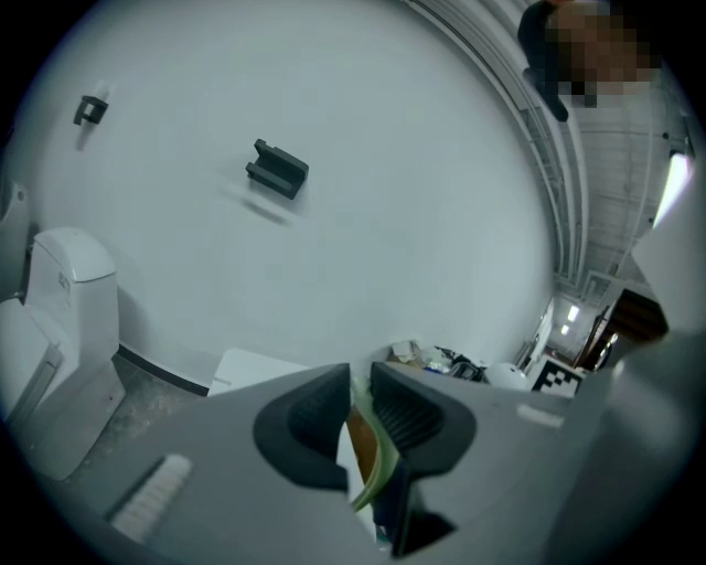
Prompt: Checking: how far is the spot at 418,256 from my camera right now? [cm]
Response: 71.8 cm.

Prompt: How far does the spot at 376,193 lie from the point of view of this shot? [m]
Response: 0.576 m.

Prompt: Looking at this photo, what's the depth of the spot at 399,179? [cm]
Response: 58.4 cm.

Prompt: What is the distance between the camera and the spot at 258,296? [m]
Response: 0.562 m.

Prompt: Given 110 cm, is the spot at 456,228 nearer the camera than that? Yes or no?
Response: Yes.

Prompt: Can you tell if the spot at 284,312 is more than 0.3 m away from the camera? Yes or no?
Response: Yes.

